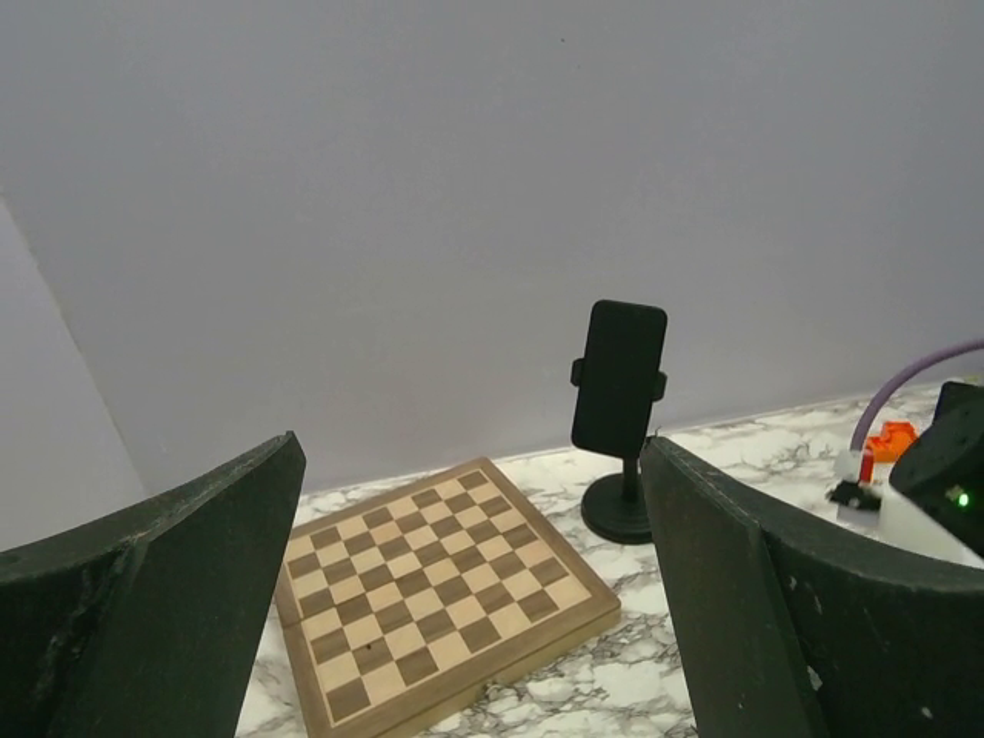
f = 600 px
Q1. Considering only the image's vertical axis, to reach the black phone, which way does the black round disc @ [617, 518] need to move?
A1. up

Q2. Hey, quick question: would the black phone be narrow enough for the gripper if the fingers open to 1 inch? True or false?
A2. False.

